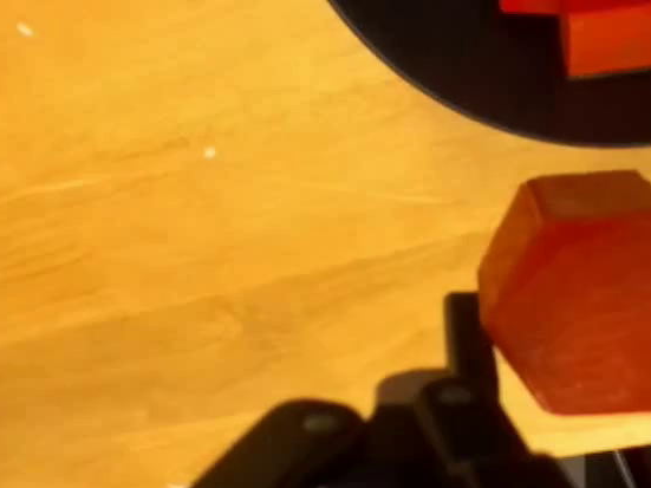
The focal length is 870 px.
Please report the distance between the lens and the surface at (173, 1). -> 32.0 cm from the camera.
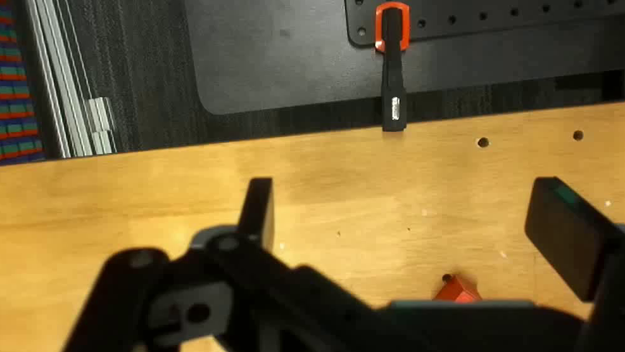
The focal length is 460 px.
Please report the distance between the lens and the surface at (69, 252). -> 51.5 cm from the camera.
